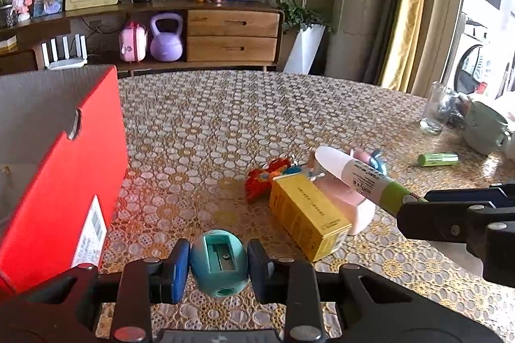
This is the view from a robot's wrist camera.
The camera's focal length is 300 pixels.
Which one's further back, the yellow box at <306, 214> or the red box at <17, 121>? Reply in plain English. The red box lies farther out.
How far is the small toy at <217, 255> from me, looking through this camera in mm? Reply in plain English. Depth: 139mm.
Before the grasp: does the yellow box at <306, 214> fit within a 20mm grip aperture? Reply YES or NO. NO
